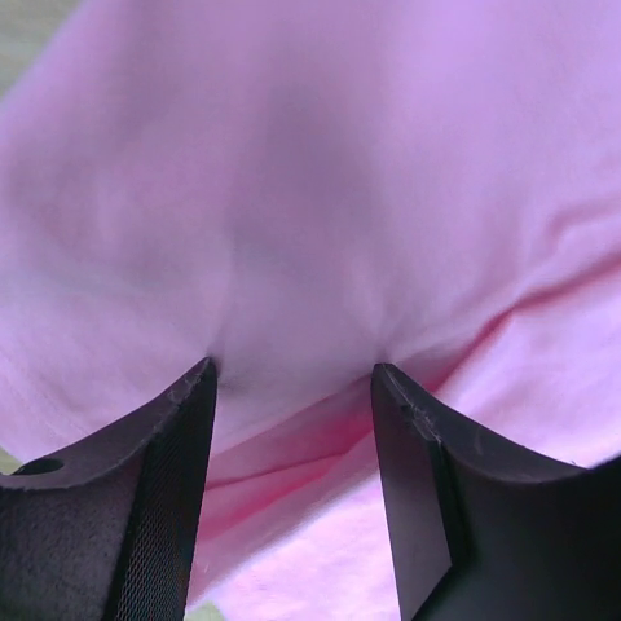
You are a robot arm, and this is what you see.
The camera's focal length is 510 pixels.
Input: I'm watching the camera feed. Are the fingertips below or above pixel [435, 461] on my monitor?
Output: above
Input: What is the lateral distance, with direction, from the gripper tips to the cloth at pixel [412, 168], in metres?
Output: 0.03m to the right
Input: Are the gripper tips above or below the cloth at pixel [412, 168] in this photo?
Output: below
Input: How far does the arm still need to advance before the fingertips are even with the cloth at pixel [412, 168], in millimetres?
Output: about 24mm
